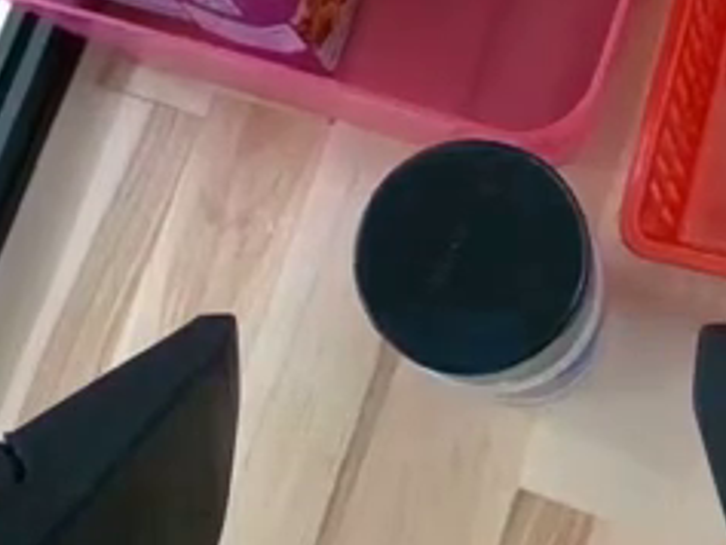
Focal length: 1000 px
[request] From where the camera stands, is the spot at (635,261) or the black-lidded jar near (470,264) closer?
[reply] the black-lidded jar near (470,264)
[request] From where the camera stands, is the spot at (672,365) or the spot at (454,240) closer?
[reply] the spot at (454,240)
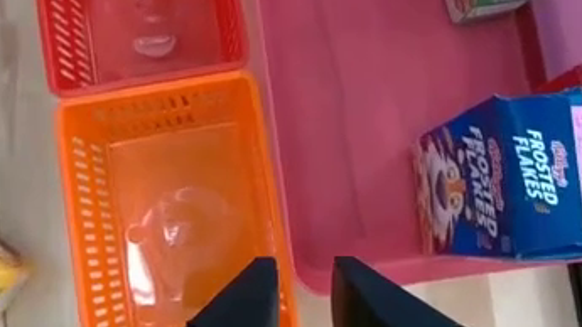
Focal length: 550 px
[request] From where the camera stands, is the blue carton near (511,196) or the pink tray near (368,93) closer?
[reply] the blue carton
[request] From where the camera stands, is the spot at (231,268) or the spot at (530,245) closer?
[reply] the spot at (530,245)
